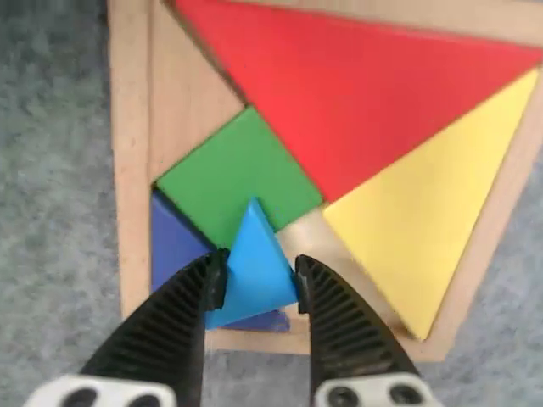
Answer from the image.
Which is nearer in depth, the wooden tray seen at [131, 169] or the surface at [15, 311]? -> The wooden tray seen at [131, 169].
Which is nearer in depth, the surface at [509, 379] or the light blue triangle seen at [252, 263]? -> The light blue triangle seen at [252, 263].
Which is nearer in depth, the surface at [343, 315] or the surface at [241, 315]? -> The surface at [343, 315].
Which is nearer in depth, the red triangle seen at [356, 94] or the surface at [327, 239]? -> The red triangle seen at [356, 94].
Depth estimate for the surface at [137, 304], please. -> 0.136 meters.
I want to know how far the surface at [133, 180] is from the camera. -> 0.118 meters.
